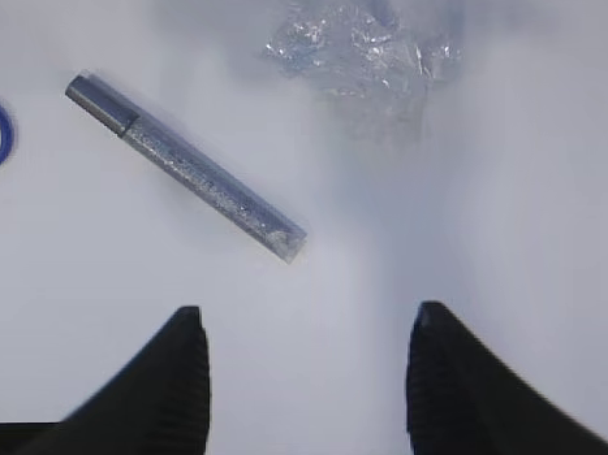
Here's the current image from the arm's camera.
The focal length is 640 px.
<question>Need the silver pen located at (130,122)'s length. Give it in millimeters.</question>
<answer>130 mm</answer>
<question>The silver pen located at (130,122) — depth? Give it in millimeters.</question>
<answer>294 mm</answer>
